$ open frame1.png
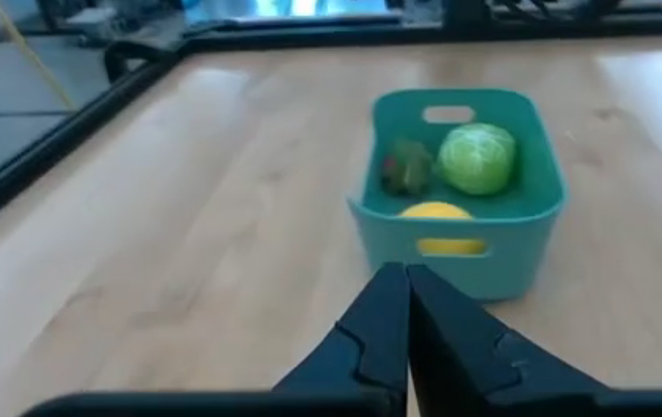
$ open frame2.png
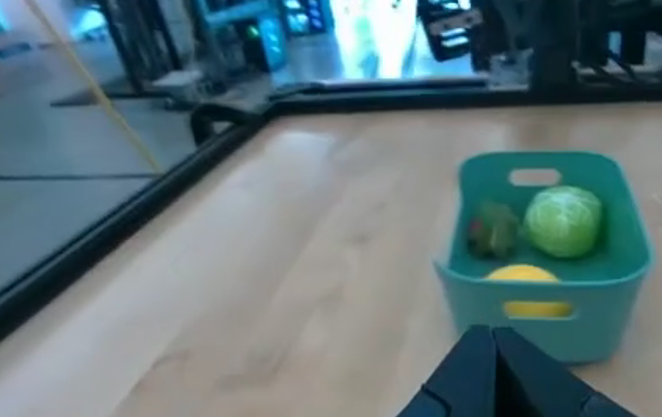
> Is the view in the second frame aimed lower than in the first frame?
no
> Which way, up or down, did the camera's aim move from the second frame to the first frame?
down
